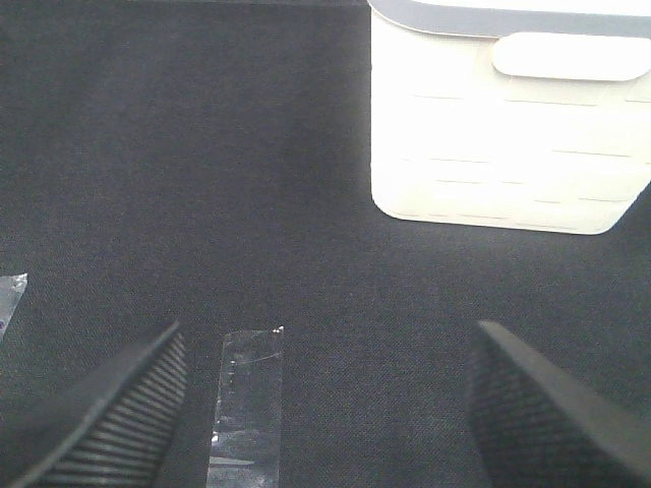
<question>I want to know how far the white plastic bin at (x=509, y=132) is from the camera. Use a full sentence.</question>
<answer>The range from the camera to the white plastic bin at (x=509, y=132) is 354 mm.</answer>
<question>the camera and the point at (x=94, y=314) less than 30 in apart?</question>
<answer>Yes</answer>
